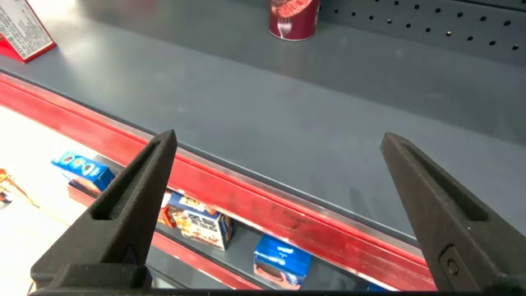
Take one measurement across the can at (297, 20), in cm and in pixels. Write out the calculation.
Physical size ~ 6.7 cm
Endpoints: (269, 20), (316, 20)
Size in the image = 316 - 269 = 47 px
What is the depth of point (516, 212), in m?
0.242
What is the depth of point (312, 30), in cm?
39.0
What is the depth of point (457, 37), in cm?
36.6
